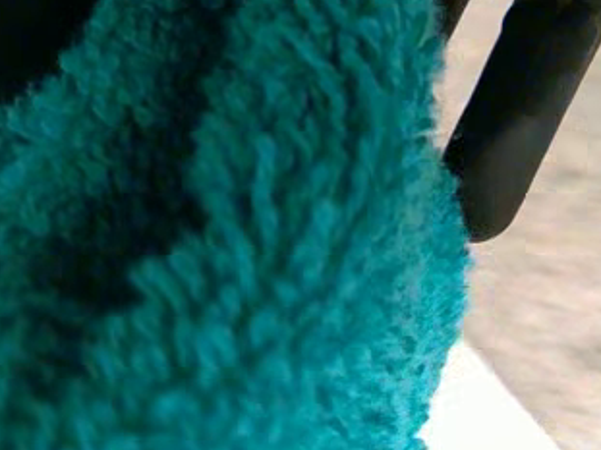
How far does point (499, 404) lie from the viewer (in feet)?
1.819

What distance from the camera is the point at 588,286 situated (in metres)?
0.591

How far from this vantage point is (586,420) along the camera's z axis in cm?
58.4

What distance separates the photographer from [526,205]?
2.016 feet

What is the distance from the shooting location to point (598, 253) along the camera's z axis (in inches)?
23.22

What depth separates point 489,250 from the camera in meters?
0.624

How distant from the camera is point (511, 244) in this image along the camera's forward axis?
2.024 feet

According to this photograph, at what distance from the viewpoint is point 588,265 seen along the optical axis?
23.32 inches
